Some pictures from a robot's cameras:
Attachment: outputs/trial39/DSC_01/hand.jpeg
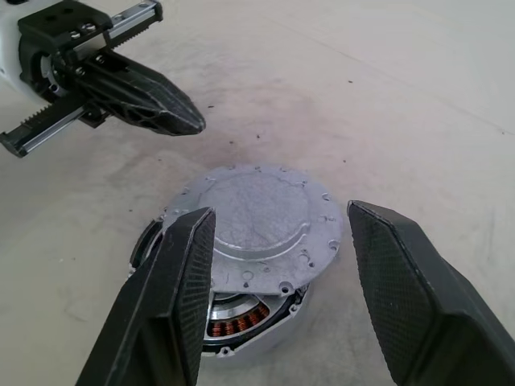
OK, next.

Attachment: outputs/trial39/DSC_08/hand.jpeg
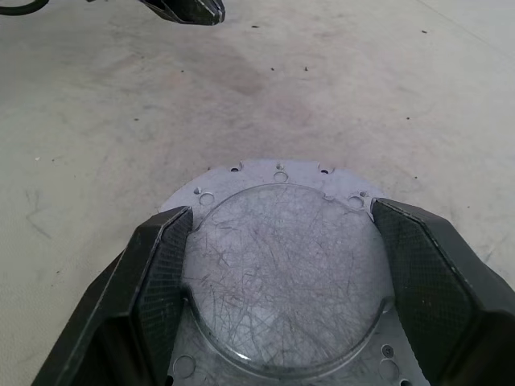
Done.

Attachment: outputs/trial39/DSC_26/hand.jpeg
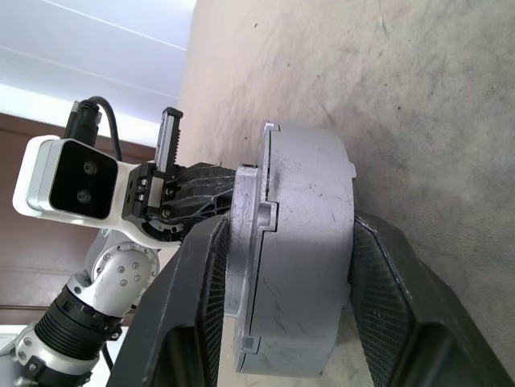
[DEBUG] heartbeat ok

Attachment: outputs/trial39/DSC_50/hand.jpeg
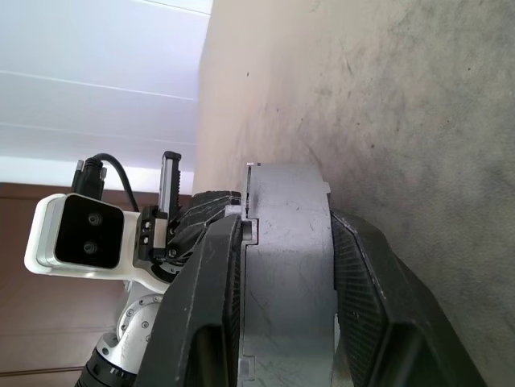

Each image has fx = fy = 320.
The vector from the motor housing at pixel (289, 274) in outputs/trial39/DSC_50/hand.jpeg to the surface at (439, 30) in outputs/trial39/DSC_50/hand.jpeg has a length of 8.3 centimeters.
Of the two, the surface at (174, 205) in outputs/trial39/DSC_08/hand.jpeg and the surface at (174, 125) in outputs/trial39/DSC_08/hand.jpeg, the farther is the surface at (174, 125) in outputs/trial39/DSC_08/hand.jpeg.
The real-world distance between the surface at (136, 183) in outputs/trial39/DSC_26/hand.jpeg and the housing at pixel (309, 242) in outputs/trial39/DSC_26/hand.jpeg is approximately 14.4 centimeters.
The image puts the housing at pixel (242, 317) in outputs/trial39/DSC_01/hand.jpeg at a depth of 14.6 centimeters.
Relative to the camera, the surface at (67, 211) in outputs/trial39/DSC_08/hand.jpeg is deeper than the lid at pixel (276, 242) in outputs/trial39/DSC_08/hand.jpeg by 4.1 centimeters.
